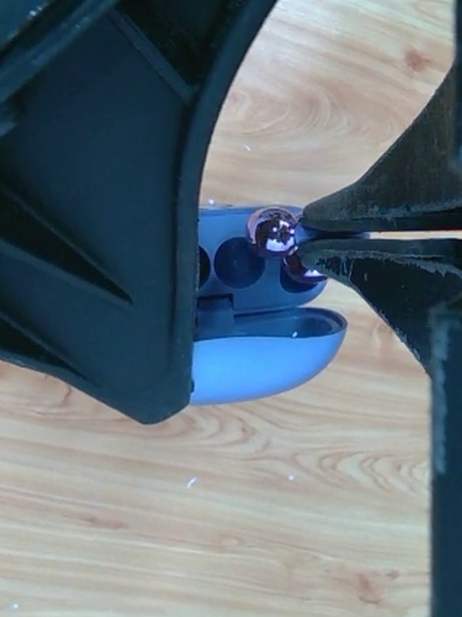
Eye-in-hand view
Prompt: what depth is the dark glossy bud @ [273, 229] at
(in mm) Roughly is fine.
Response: 148 mm.

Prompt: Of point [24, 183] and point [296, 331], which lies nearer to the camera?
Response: Point [24, 183].

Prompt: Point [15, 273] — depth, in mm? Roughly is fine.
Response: 114 mm.

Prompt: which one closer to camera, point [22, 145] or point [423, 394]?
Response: Point [22, 145].

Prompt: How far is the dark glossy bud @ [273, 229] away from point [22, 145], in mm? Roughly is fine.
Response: 68 mm.

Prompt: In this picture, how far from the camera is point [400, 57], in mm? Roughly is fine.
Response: 389 mm.

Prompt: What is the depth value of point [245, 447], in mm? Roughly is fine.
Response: 413 mm.

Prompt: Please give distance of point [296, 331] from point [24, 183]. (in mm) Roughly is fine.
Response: 74 mm.

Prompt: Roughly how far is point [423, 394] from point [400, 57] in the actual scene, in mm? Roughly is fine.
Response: 223 mm.

